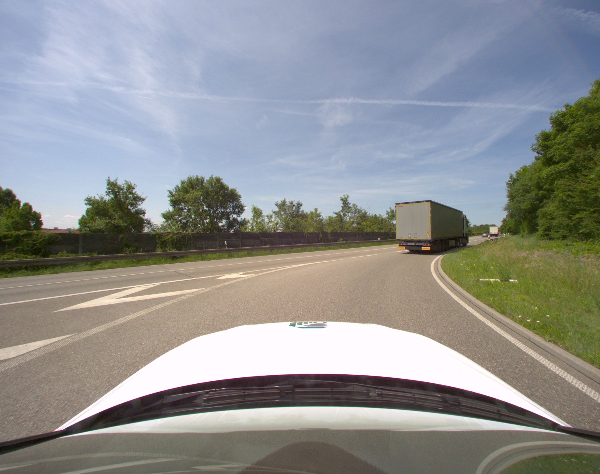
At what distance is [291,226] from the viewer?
2800cm

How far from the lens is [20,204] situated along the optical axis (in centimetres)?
3050

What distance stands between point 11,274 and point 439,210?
84.3 ft

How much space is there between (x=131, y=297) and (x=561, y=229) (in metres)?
33.2

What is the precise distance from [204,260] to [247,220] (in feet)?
50.6

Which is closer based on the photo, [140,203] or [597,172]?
[597,172]

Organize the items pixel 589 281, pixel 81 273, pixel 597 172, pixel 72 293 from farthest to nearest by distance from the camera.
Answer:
1. pixel 597 172
2. pixel 81 273
3. pixel 72 293
4. pixel 589 281

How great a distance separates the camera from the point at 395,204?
695 inches

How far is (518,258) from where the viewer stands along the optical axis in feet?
32.9

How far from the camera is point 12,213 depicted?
27578mm

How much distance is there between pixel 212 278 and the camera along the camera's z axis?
8.58m

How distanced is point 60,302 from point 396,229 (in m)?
17.8

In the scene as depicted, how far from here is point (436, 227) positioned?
55.9 ft

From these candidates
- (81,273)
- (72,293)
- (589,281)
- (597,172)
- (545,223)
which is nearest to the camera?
(589,281)

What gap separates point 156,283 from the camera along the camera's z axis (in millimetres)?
7887

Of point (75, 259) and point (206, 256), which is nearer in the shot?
point (75, 259)

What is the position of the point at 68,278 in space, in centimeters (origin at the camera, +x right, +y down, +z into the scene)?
(-1006, 177, 1026)

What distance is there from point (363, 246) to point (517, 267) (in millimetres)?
21933

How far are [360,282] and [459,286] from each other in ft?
9.05

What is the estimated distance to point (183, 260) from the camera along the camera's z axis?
626 inches

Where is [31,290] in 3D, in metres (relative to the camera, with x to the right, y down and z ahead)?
(-8.65, 1.69, 7.62)

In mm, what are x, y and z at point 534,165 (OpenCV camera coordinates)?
(31885, -9541, 30302)
